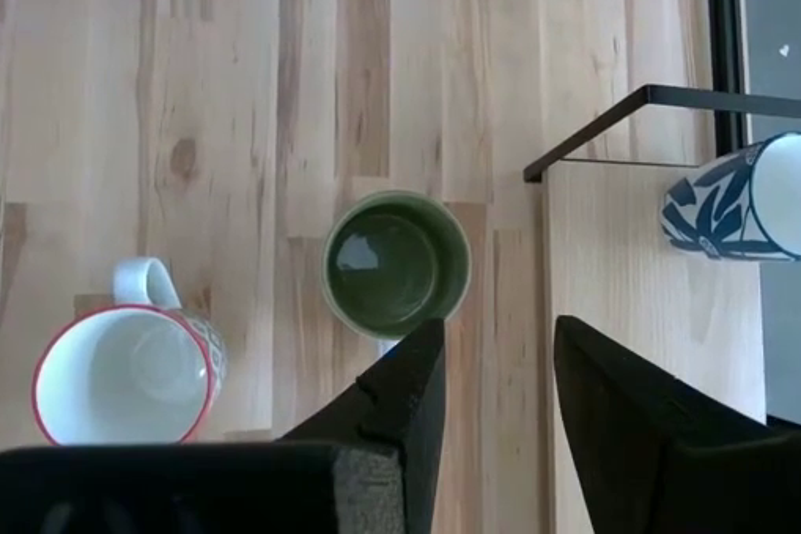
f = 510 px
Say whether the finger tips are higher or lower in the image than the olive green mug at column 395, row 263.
Lower
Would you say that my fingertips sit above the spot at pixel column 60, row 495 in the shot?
Yes
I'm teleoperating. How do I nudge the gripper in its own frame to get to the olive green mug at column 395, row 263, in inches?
Left: 2.3 inches, then down: 3.7 inches, then forward: 11.0 inches
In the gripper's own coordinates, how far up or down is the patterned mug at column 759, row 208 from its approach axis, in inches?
Down: 1.2 inches
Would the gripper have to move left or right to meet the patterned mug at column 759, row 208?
Right
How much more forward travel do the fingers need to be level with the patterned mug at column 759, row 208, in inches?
8.2 inches
